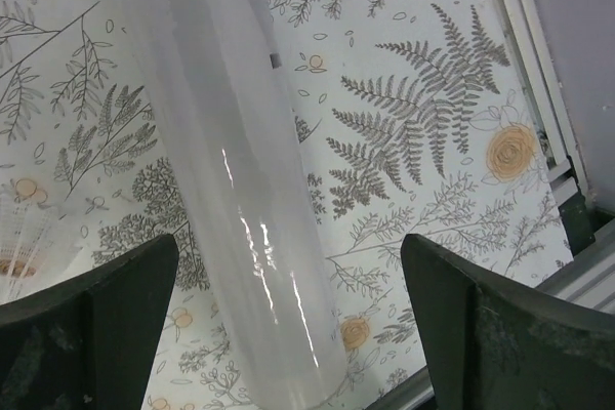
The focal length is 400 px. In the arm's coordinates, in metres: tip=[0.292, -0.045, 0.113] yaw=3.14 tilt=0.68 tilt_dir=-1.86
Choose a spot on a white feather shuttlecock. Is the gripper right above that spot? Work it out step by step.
White feather shuttlecock: pixel (16, 248)
Where the gripper would land: (266, 214)
Gap right in the picture ≈ -0.133 m
Gap up in the picture ≈ -0.025 m
Picture right, in the arm's axes = (cos(yaw), sin(yaw)) = (cos(3.14), sin(3.14)) = (-1.000, 0.002)
Picture up, in the arm's axes = (-sin(yaw), cos(yaw)) = (-0.002, -1.000)
Move = gap right × picture right + gap up × picture up = -0.133 × (-1.000, 0.002) + (-0.025) × (-0.002, -1.000) = (0.133, 0.025) m
Goal = tip + move = (0.292, -0.045) + (0.133, 0.025) = (0.425, -0.020) m
Distance to move = √(0.133² + 0.025²) = 0.135 m
Lined up (within 0.02 m)? 0.135 ≥ 0.02, so no
